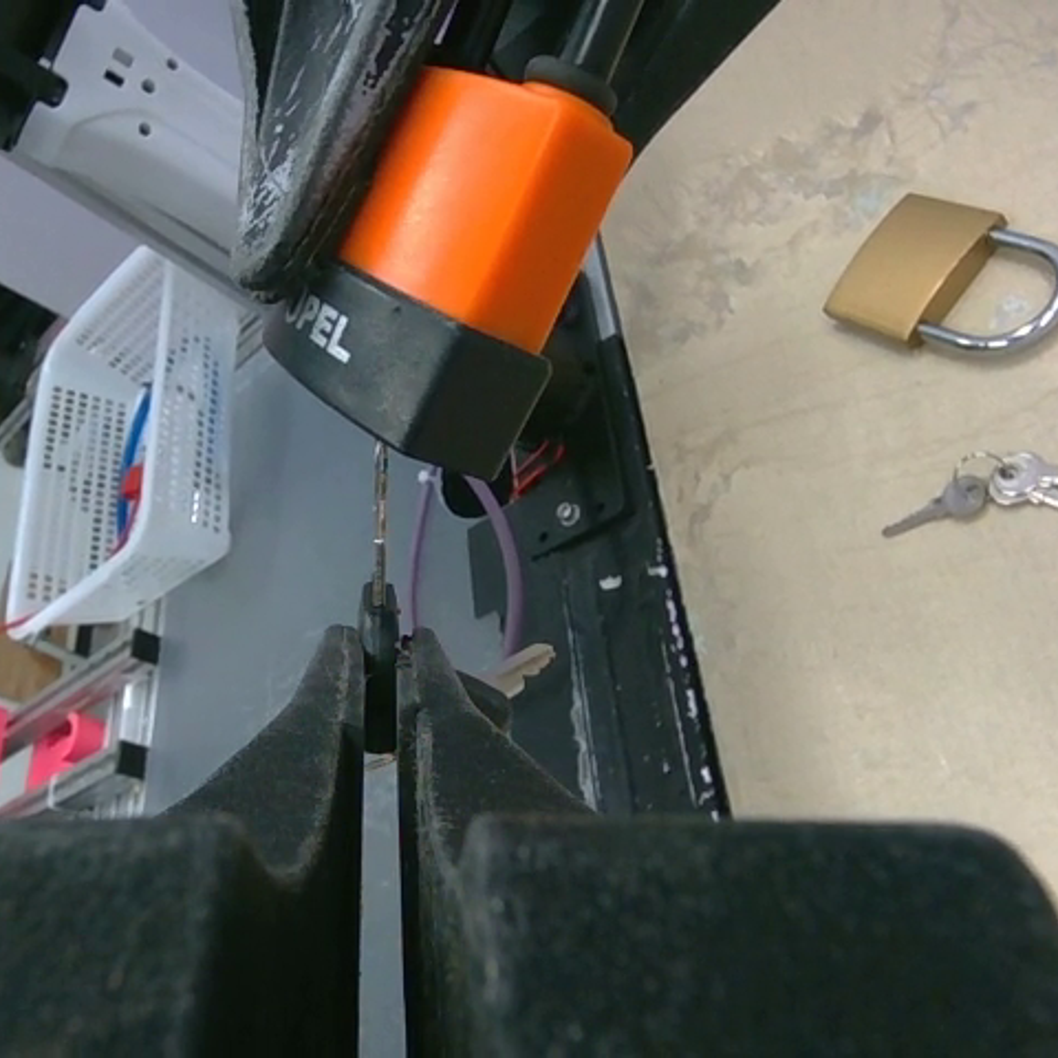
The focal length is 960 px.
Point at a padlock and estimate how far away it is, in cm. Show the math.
Location: (911, 270)
Opposite edges: (935, 341), (982, 210)
Apparent size = √((982 − 935)² + (341 − 210)²) = 139 px
True size ≈ 6.2 cm
Depth = focal length × true size / apparent size = 960 × 6.2 / 139 = 42.8 cm
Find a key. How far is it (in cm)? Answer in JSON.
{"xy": [957, 505], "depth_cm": 39.4}
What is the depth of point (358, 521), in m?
0.715
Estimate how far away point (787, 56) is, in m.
0.564
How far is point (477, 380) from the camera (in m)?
0.105
